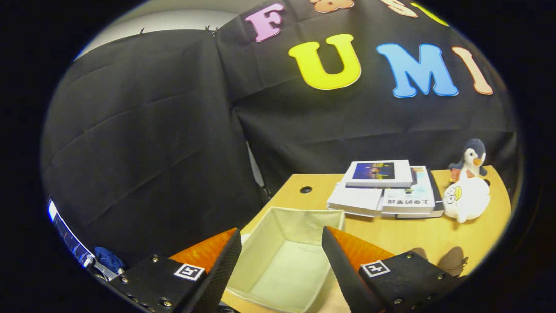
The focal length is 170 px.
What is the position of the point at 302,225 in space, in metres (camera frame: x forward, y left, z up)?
(0.365, -0.058, -0.190)

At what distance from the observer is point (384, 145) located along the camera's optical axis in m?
0.66

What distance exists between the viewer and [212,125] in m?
0.86

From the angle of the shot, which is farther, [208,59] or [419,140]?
[208,59]

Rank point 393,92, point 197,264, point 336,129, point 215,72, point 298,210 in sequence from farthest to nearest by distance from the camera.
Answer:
point 215,72 > point 336,129 > point 393,92 > point 298,210 > point 197,264

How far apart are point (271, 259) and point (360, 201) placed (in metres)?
0.33

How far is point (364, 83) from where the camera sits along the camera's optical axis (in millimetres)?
597

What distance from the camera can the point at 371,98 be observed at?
612 millimetres

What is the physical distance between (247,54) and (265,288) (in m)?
1.21

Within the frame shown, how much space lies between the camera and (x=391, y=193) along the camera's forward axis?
41.2 cm

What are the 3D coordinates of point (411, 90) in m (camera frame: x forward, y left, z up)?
(0.482, -0.568, 0.343)

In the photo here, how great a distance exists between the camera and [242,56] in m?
0.82

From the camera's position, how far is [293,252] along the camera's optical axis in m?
0.39

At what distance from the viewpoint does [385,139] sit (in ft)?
2.12

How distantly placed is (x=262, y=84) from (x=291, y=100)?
211 mm

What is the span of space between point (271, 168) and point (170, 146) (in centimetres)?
64.3

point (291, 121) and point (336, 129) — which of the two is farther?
point (291, 121)

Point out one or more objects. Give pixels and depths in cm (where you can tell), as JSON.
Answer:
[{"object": "wooden table", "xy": [408, 235], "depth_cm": 29.5}, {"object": "small penguin", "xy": [473, 159]}, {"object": "white plush toy", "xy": [466, 197]}, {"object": "cream fabric storage box", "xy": [282, 260], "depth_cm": 37.6}]
